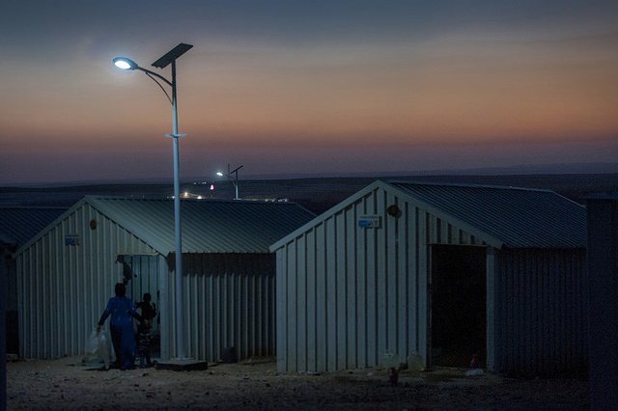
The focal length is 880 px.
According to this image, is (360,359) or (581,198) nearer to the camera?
(581,198)

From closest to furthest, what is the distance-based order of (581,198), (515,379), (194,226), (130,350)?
1. (581,198)
2. (515,379)
3. (130,350)
4. (194,226)

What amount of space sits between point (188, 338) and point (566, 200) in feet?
32.8

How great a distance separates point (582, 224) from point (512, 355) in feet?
16.3

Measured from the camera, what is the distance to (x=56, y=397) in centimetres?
1414

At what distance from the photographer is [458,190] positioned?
769 inches

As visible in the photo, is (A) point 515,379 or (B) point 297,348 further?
(B) point 297,348

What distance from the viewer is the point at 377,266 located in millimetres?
17328

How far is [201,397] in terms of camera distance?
1397 centimetres

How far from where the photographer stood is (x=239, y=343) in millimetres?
21750

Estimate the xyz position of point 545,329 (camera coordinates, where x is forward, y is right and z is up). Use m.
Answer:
(17.08, 4.56, -2.40)

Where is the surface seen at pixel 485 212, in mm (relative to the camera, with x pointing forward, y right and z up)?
(17969, 3583, -147)

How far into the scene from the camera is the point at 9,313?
26.6 metres

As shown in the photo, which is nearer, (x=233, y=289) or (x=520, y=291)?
(x=520, y=291)

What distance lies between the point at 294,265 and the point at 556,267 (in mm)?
5361

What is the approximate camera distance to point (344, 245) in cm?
1783

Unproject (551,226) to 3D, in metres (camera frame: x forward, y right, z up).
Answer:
(18.66, 5.13, -0.44)

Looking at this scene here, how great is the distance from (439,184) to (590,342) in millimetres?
8611

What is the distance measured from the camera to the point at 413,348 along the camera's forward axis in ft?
54.3

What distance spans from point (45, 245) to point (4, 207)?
8.01m

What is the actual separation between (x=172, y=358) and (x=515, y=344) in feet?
25.7

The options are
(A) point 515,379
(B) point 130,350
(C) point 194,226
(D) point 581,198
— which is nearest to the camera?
(D) point 581,198

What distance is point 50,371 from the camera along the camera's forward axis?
18906mm
